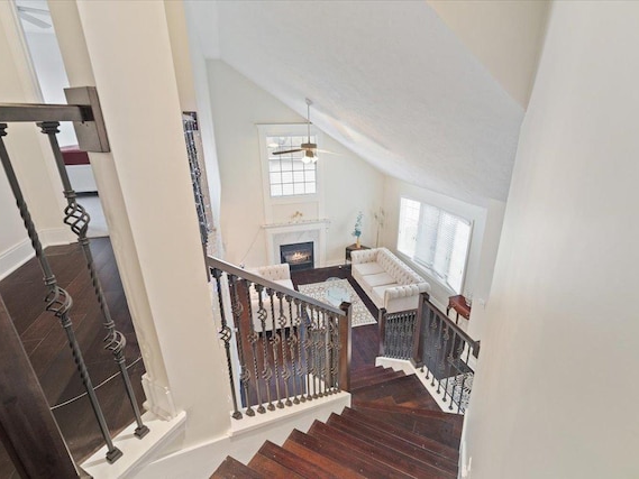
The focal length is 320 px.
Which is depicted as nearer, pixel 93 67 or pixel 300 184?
pixel 93 67

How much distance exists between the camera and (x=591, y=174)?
72 cm

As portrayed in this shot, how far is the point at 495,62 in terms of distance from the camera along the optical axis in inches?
59.9

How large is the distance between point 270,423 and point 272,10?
2917mm

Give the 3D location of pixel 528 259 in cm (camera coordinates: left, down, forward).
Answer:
(-79, 8, 118)

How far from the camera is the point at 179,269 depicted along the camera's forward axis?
1.10 m

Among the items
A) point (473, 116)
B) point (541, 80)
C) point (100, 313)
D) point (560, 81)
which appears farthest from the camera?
point (473, 116)

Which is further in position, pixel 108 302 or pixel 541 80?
pixel 108 302

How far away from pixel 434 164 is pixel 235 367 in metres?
3.15

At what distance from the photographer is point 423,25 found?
1.53 m

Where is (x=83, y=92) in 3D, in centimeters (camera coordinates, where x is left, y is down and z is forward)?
(63, -39, 87)

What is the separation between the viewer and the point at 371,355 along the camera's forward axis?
5.37m

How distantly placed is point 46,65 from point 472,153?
153 inches

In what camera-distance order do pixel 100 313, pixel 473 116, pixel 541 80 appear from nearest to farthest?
pixel 541 80 → pixel 100 313 → pixel 473 116

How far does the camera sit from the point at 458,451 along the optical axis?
95.6 inches

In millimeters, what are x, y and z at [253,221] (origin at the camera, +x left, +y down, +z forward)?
(1584, -437, 7757)

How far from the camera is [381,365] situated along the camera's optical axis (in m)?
4.42

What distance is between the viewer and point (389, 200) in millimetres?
8398

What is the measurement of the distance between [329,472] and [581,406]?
1.45m

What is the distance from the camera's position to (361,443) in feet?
6.97

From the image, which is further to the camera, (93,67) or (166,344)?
(166,344)

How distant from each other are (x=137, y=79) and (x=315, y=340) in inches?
94.4

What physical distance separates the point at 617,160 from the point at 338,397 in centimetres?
263
